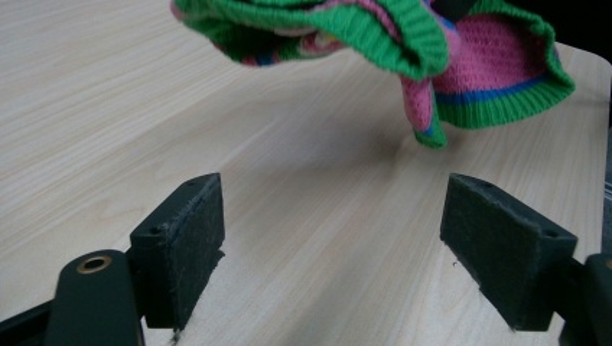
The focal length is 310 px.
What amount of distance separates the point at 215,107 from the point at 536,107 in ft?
0.726

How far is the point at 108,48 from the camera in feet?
0.966

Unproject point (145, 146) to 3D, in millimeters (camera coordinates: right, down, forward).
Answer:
(-113, -19, 218)

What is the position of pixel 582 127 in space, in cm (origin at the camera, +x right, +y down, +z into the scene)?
(24.3, -4.0, 27.3)

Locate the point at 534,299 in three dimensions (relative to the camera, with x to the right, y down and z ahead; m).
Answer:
(0.051, 0.028, 0.069)

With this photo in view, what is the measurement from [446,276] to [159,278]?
0.156m

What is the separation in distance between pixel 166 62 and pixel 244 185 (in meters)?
0.163

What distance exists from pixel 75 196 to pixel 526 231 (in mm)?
222

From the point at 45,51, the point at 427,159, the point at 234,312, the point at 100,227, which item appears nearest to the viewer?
the point at 234,312

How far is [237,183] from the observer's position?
0.669ft

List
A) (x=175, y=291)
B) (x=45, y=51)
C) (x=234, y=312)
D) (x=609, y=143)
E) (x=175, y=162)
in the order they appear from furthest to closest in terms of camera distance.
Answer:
1. (x=45, y=51)
2. (x=609, y=143)
3. (x=175, y=162)
4. (x=234, y=312)
5. (x=175, y=291)

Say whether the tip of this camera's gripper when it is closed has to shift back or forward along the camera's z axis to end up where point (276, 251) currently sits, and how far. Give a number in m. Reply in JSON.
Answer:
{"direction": "forward", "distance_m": 0.062}

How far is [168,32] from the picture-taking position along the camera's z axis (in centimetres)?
32.3

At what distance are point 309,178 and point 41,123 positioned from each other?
199 mm

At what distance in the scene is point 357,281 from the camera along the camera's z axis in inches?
6.60

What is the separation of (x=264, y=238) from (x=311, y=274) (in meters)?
0.033

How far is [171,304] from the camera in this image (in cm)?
7.0

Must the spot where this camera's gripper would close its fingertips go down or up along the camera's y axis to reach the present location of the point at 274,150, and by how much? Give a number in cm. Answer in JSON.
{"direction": "up", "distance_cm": 2.4}

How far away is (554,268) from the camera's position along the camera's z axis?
0.066 metres

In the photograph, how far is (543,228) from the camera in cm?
6.6

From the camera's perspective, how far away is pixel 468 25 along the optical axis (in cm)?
19.3

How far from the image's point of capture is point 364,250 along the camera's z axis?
0.591 feet

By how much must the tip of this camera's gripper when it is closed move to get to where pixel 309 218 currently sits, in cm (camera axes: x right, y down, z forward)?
(-0.7, 2.0, 7.8)

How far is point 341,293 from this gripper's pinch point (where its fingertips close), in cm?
7.5

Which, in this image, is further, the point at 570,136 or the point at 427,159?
the point at 570,136

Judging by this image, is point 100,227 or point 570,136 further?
point 570,136

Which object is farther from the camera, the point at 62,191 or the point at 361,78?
the point at 361,78
